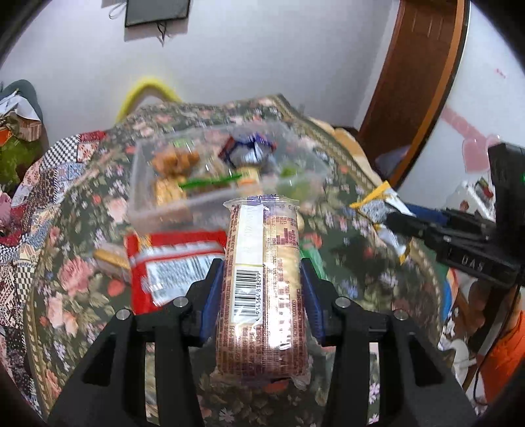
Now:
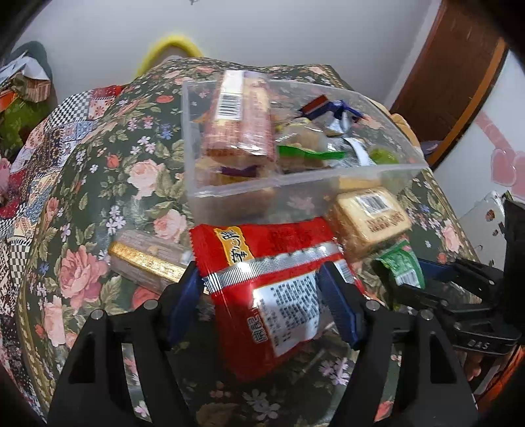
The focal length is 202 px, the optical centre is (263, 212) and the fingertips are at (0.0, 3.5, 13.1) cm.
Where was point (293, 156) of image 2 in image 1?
[205, 185]
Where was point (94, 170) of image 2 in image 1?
[84, 206]
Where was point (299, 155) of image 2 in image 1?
[208, 183]
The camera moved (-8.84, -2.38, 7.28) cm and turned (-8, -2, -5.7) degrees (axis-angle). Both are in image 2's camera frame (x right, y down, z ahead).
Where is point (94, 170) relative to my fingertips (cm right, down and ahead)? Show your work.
Same point in image 1: (84, 206)
Lens distortion: too large to triangulate
Depth by eye ≈ 16.7 cm
Right of the camera ≈ -19.3 cm
Down from the camera ≈ -4.8 cm
From the fingertips = (right, down, depth) − fingertips = (-19.3, -4.8, 16.7) − (0.0, 3.5, 13.1) = (-19.3, -8.3, 3.6) cm
Between the fingers? no
